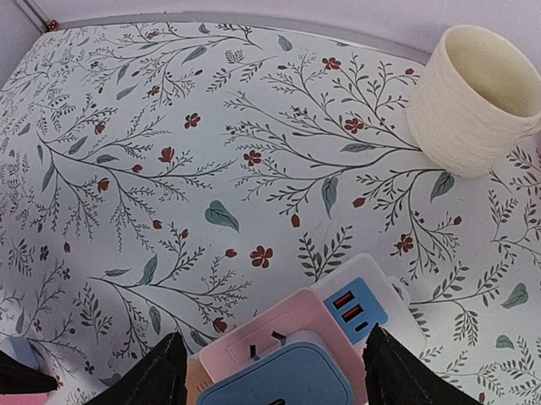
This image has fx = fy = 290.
If the mug located at (474, 105) must end up exactly halfway across the photo, which way does it travel, right or left?
(1) right
(2) left
Answer: (2)
If someone at the camera is told to take the leftmost of the two, which do they pick, the blue socket block located at (353, 307) or the mug located at (474, 105)?
(1) the mug
(2) the blue socket block
Answer: (2)
